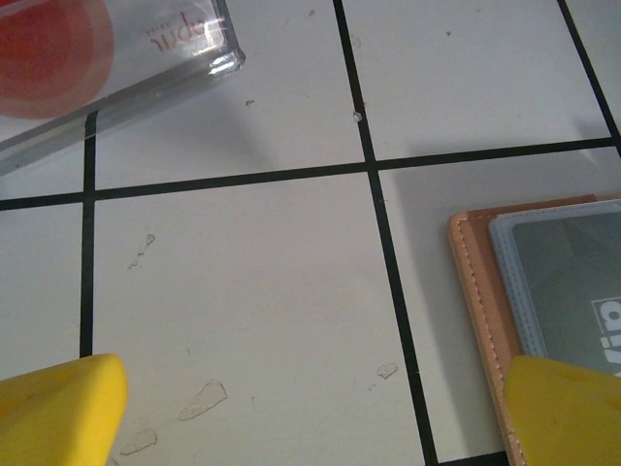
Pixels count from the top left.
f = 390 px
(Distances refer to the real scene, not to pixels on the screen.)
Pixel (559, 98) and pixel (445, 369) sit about 11.8 cm from each other.
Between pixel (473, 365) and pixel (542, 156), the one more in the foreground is pixel (473, 365).
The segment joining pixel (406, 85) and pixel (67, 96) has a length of 12.1 cm.
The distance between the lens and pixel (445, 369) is 12.1 cm.
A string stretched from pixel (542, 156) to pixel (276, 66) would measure 10.8 cm.
